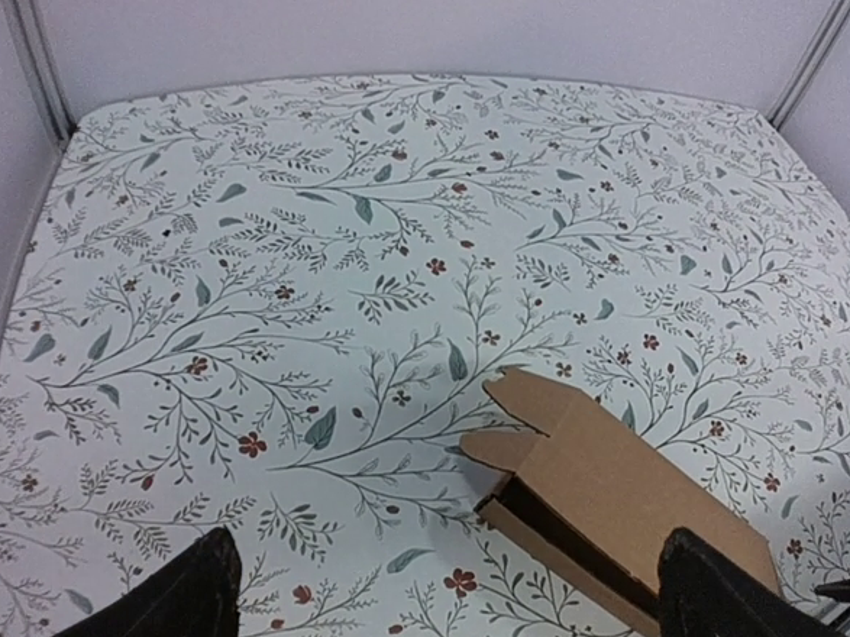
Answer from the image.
[request] I'm aiming for the floral cloth at x=281, y=275: left or right from here?
[reply] left
[request] would 0.2 meters of forward travel leave the gripper short of the cardboard at x=587, y=495
[reply] no
[request] The floral cloth at x=281, y=275: still ahead of the fingertips after they advance 0.6 meters in the direction they face?
[reply] no
[request] Q: lateral offset of the cardboard at x=587, y=495 from the end effector's fingertips. Give it in metres. Positive means right.
[reply] 0.063
